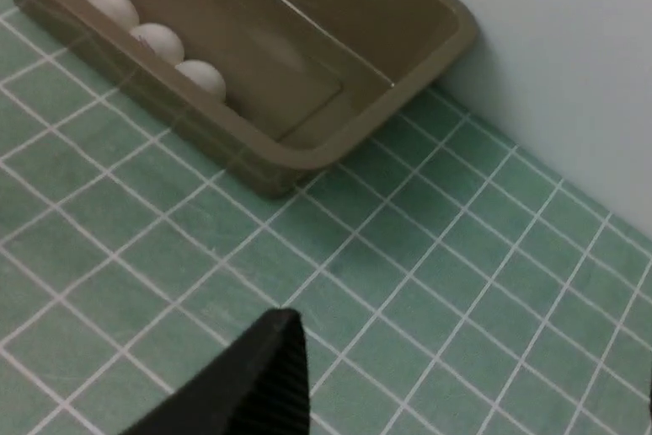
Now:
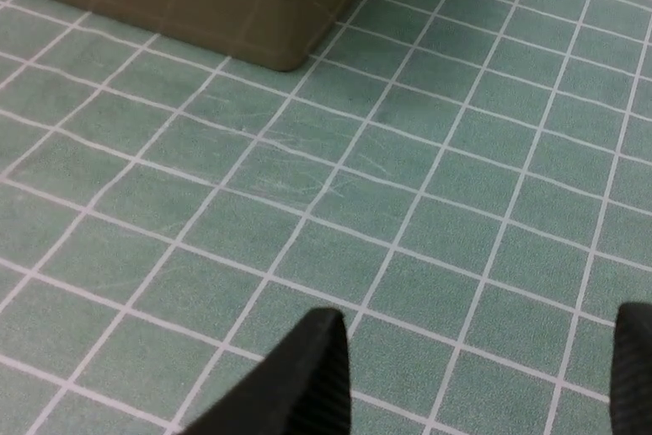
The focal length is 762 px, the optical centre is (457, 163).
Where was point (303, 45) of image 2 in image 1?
[292, 178]
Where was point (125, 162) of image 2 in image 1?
[104, 256]
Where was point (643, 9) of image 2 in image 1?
[596, 217]
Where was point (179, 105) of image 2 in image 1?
[166, 210]
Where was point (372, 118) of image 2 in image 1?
[326, 267]
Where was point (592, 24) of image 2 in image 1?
[547, 220]
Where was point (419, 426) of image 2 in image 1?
out of view
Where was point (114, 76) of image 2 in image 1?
[121, 163]
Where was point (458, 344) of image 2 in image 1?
out of view
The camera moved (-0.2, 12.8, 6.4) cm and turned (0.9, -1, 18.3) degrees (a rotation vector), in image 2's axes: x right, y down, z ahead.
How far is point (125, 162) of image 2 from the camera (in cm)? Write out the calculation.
Same point in image 1: (104, 256)
Lens distortion: small
Without the rotation = (104, 256) rotated by (-0.9, 1, -18.3) degrees = (167, 371)
Shift in y = 371 - 162 = 209 px
Pixels from centre = 371 - 163 = 208 px
Depth = (focal length * move down - pixels from centre * move ahead) / shift = (762 * 12.8 - 208 * 6.4) / 209 = (9753.6 - 1331.2) / 209 = 8422.4 / 209 = 40.3 cm
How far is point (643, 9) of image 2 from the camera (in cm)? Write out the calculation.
Same point in image 1: (596, 217)
Lens distortion: small
Without the rotation = (596, 217) rotated by (-0.9, 1, -18.3) degrees = (622, 180)
Shift in y = 180 - 9 = 171 px
Pixels from centre = 180 - 163 = 17 px
Depth = (focal length * move down - pixels from centre * move ahead) / shift = (762 * 12.8 - 17 * 6.4) / 171 = (9753.6 - 108.8) / 171 = 9644.8 / 171 = 56.4 cm
